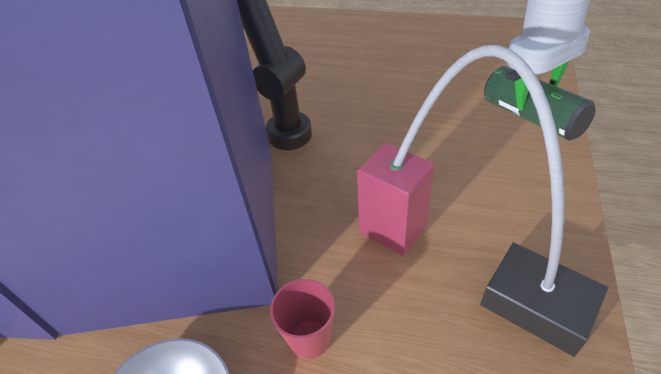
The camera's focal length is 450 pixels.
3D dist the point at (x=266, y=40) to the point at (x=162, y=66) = 40.3 cm
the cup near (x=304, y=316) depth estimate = 62.5 cm
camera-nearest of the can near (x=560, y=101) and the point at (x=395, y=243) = the can near (x=560, y=101)
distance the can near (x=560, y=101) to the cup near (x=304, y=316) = 42.9 cm
